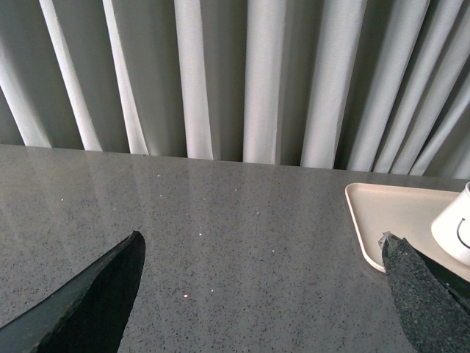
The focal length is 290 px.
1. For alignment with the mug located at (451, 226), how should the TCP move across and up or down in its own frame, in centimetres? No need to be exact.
30 right / 19 down
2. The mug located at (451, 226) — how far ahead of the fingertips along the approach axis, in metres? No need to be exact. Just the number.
0.25
